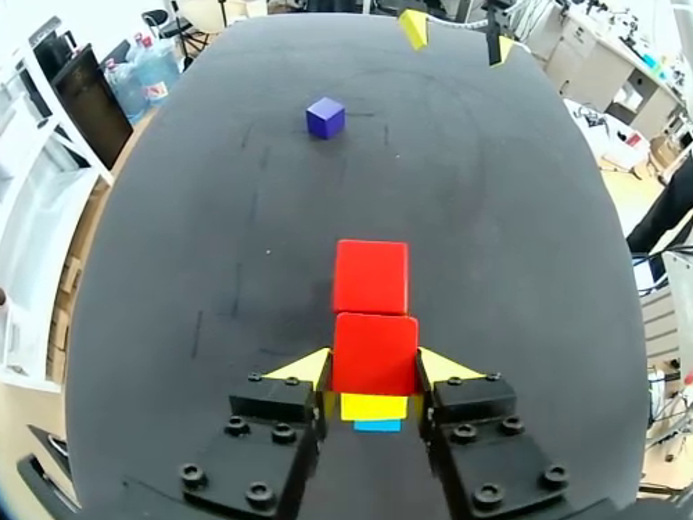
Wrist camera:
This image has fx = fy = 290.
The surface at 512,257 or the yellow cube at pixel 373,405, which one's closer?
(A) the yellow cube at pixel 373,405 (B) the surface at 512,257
(A)
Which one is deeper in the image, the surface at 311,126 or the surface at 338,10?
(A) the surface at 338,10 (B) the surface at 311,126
(A)
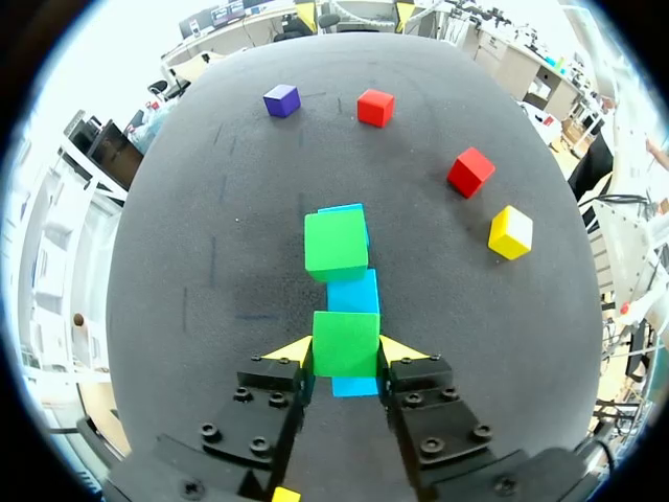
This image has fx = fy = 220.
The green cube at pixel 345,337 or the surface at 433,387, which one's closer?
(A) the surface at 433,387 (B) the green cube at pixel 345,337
(A)
